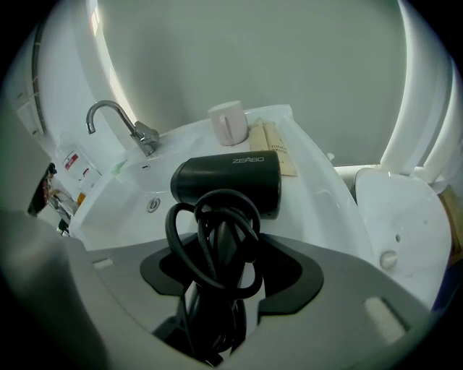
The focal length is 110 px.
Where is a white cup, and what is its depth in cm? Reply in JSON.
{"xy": [228, 123], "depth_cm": 22.6}
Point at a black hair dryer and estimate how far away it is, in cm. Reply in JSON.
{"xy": [228, 184], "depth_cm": 11.1}
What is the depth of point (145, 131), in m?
0.282
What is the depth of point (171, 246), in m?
0.067
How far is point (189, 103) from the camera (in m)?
0.390
